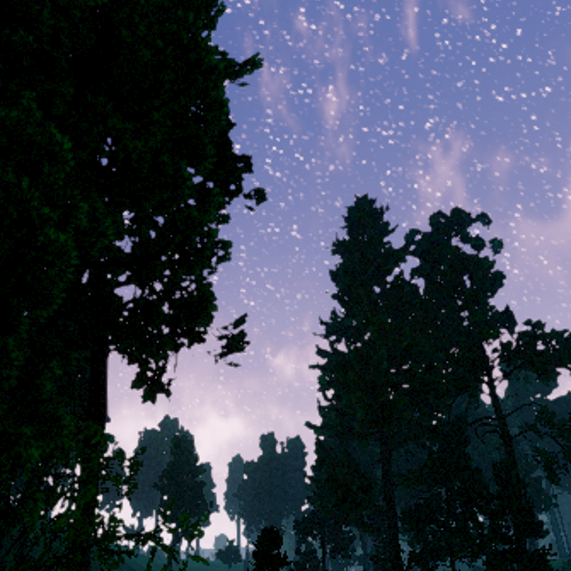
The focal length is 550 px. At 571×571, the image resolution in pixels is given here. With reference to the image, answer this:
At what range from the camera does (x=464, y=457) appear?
6771 centimetres

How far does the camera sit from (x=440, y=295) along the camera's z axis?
8337cm

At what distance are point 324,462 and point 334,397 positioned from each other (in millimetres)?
9403

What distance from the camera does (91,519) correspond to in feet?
84.8

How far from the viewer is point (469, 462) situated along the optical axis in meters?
65.7

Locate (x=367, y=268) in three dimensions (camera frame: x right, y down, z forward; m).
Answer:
(11.52, -1.90, 82.41)

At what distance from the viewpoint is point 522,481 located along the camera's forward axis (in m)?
63.0

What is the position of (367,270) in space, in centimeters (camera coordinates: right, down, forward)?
(1156, -166, 8264)

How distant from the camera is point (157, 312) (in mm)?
22100

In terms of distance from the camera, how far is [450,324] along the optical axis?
253ft

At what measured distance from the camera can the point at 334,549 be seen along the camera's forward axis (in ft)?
245

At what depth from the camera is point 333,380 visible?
2846 inches

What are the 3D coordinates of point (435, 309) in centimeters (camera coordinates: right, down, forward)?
(2085, 398, 8099)
